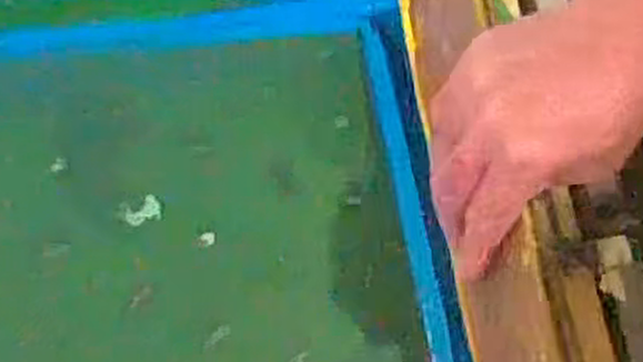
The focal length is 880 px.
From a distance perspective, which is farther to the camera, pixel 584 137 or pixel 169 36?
pixel 169 36

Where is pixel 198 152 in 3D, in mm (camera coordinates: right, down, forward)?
(-78, -18, 612)

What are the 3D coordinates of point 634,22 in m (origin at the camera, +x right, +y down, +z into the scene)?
(0.151, -0.078, 0.414)

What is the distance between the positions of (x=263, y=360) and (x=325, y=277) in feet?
0.204

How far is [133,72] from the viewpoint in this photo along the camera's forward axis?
64.2cm

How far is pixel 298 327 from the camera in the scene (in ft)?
1.782

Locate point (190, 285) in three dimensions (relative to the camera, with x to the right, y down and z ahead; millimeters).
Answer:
(-77, 64, 562)

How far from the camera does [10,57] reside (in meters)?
0.657

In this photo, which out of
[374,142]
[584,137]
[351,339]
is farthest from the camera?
[374,142]

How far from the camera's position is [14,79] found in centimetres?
65.2

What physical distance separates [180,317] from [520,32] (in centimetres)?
26.6

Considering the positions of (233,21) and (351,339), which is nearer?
(351,339)

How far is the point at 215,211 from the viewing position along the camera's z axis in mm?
589

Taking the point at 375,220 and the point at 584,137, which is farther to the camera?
the point at 375,220

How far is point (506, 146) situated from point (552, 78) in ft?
0.131

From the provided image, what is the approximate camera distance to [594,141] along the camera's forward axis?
1.372 ft

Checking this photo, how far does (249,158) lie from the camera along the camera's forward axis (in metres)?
0.608

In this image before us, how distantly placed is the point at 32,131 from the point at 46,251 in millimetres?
89

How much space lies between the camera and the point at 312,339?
0.540m

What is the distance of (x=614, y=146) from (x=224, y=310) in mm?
259

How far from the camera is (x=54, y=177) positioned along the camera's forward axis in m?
0.615

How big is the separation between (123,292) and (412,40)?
244mm

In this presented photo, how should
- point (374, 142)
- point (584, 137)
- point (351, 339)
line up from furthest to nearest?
point (374, 142) → point (351, 339) → point (584, 137)
